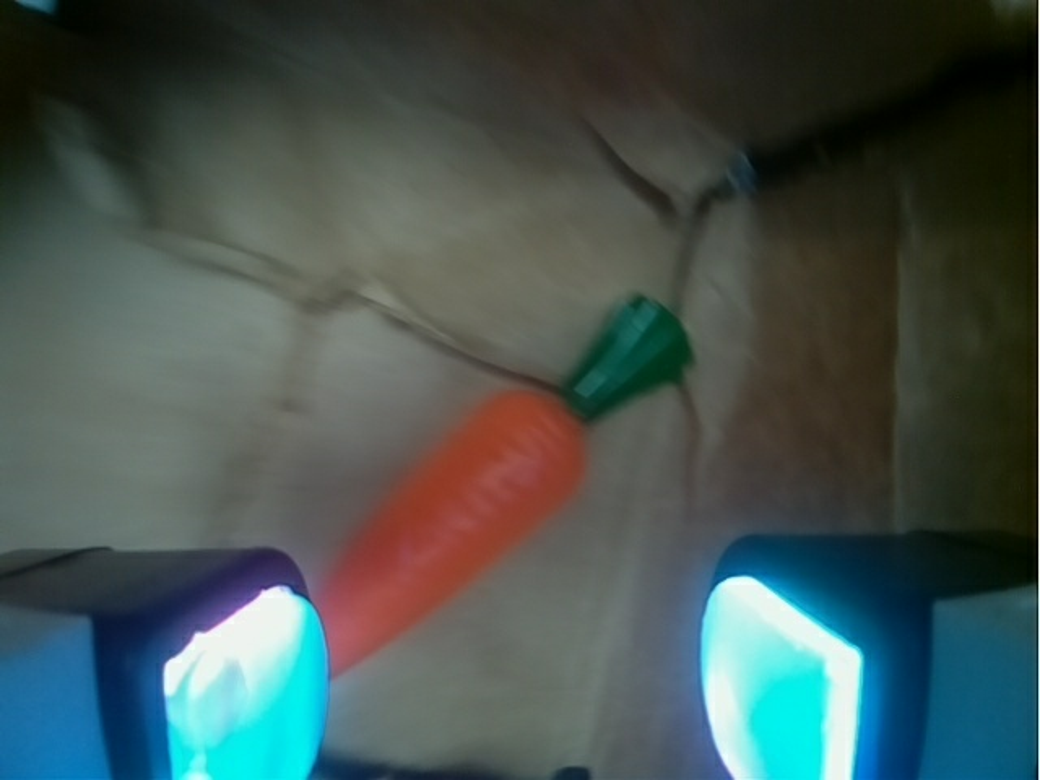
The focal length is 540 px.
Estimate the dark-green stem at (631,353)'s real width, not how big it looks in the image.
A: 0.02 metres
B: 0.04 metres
A
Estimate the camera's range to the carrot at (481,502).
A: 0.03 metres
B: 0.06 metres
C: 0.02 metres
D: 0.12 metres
D
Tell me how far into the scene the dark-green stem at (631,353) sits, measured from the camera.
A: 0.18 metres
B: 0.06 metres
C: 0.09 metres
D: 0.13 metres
D
